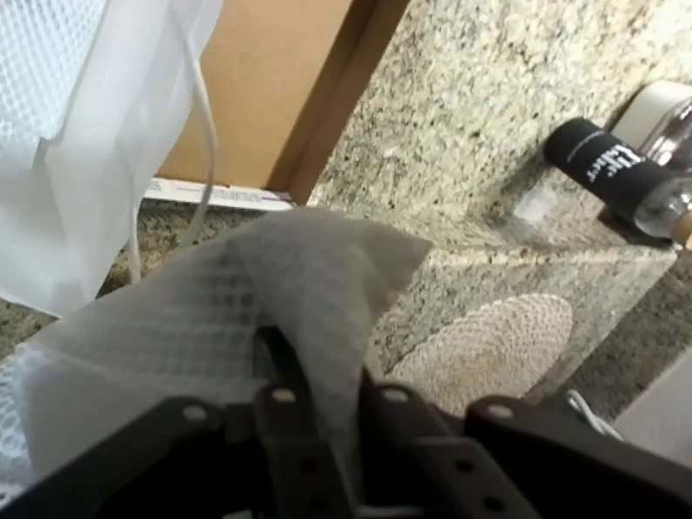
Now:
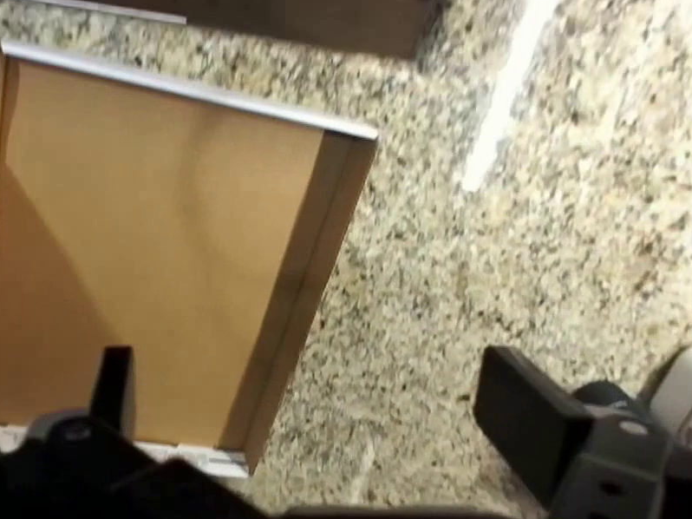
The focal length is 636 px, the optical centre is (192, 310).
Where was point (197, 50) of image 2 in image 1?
out of view
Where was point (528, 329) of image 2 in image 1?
[541, 64]
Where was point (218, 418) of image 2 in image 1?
[271, 157]
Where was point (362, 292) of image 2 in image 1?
[422, 16]
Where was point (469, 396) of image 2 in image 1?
[479, 133]
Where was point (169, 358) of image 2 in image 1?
[241, 84]
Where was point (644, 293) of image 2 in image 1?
[633, 30]
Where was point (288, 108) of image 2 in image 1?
out of view
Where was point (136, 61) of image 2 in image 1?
out of view
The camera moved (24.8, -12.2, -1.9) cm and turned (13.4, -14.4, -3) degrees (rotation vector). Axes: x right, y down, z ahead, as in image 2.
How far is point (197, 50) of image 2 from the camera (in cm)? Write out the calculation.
Same point in image 1: out of view, so can't triangulate
Depth by eye ≈ 53.6 cm
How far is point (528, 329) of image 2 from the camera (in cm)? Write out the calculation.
Same point in image 1: (541, 64)
Lens distortion: small
Without the rotation = (541, 64) rotated by (-13.4, 14.4, 3) degrees = (766, 219)
Parallax in x = 766 - 528 = 238 px
Pixels from centre = 766 - 192 = 574 px
Depth = (focal length * move right - pixels from centre * move ahead) / parallax = (636 * 24.8 - 574 * (-1.9)) / 238 = (15772.8 - (-1090.6)) / 238 = 16863.4 / 238 = 70.9 cm
